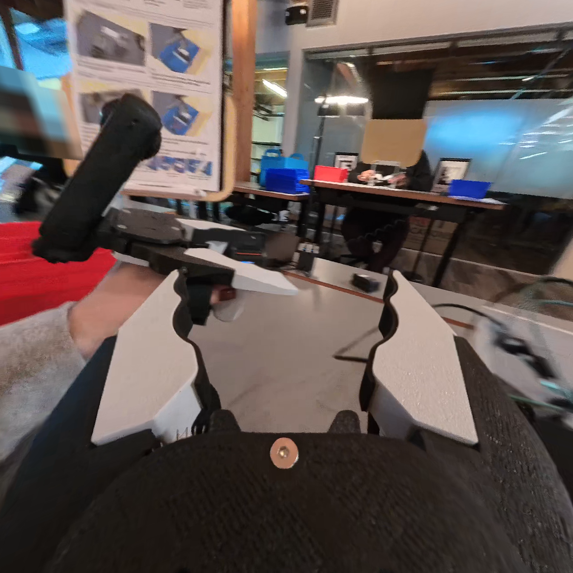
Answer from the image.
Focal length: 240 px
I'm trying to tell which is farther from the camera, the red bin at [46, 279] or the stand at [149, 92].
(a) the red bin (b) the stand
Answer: b
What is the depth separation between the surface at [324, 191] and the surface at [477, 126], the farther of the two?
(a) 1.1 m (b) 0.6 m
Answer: a
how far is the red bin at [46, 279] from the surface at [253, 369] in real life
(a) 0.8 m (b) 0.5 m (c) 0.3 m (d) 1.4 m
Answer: c
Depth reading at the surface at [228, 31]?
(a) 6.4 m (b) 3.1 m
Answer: b
